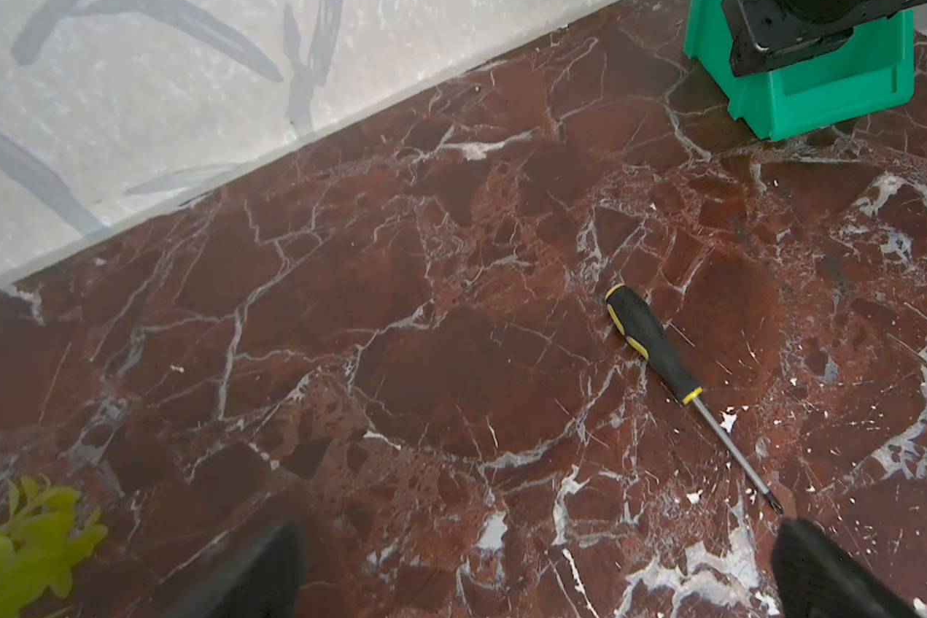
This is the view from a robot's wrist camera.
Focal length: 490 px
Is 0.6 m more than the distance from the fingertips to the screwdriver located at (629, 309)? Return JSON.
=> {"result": true}
